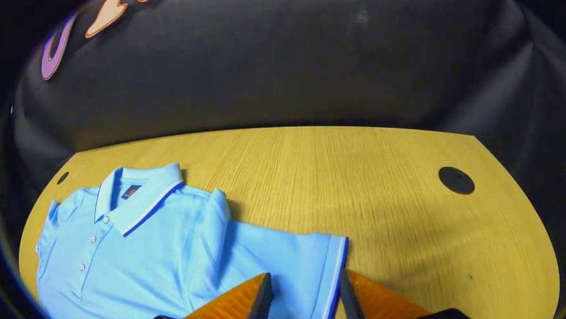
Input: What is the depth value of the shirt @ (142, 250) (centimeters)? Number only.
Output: 16.3
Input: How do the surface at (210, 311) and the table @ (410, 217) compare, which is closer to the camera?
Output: surface at (210, 311)
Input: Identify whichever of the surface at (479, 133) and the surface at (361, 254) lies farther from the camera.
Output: surface at (479, 133)
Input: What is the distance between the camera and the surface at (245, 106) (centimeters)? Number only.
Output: 33.4
